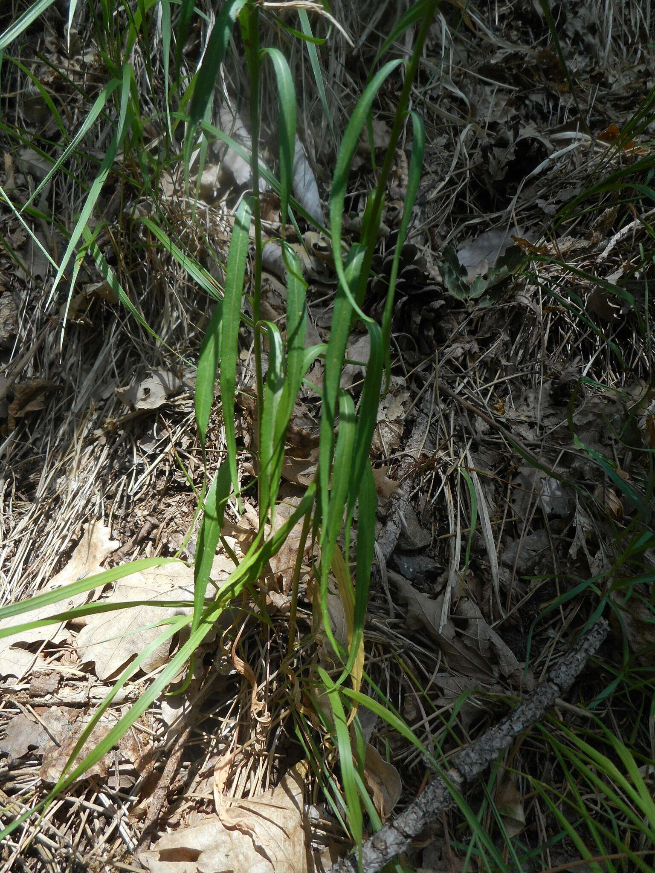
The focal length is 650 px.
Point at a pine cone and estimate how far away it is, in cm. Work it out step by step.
Position in the image: (409, 298)
Edge pixels: (386, 238), (430, 353)
Apparent span = √((430 − 386)² + (353 − 238)²) = 123 px
Real span ≈ 5.9 cm
Depth = focal length × real span / apparent span = 650 × 5.9 / 123 = 31.2 cm
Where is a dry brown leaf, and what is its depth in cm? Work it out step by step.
Position in the image: (135, 620)
Edge pixels: (94, 663), (188, 567)
Apparent span = √((188 − 94)² + (663 − 567)²) = 134 px
Real span ≈ 5.2 cm
Depth = focal length × real span / apparent span = 650 × 5.2 / 134 = 25.2 cm
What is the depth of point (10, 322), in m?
0.31
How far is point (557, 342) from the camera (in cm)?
30.3
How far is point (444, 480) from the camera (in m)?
0.27
